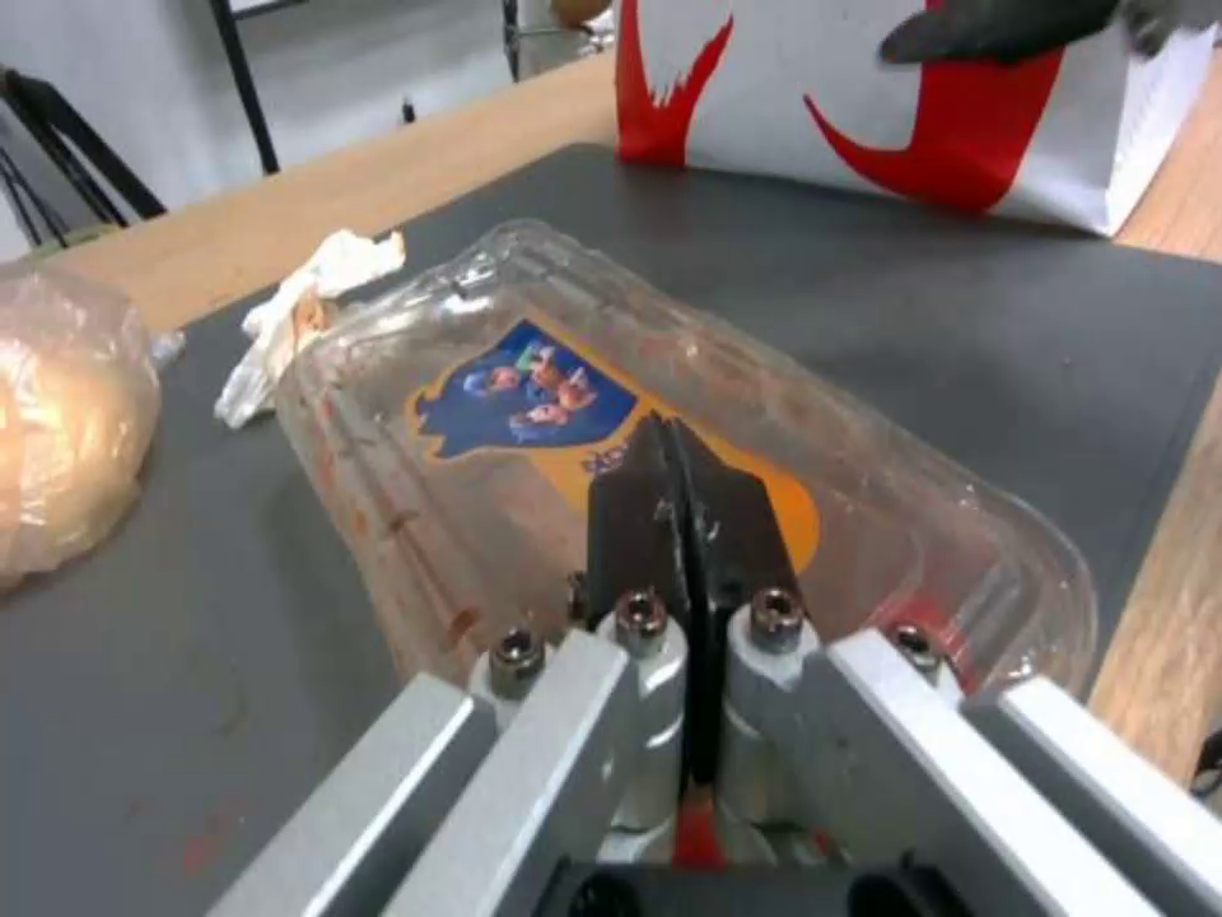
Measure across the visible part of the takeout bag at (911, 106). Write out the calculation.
Real size ≈ 28.7 cm
Endpoints: (617, 78), (1175, 133)
Apparent size = sqrt((1175 - 617)^2 + (133 - 78)^2) = 561 px
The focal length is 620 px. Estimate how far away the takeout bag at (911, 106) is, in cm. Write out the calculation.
Depth = focal length * real size / apparent size = 620 * 28.7 / 561 = 31.7 cm
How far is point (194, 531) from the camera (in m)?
0.204
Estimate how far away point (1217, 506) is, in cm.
15.9
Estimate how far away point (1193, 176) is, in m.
0.292
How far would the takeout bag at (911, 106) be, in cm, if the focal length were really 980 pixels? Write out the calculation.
Depth = focal length * real size / apparent size = 980 * 28.7 / 561 = 50.1 cm
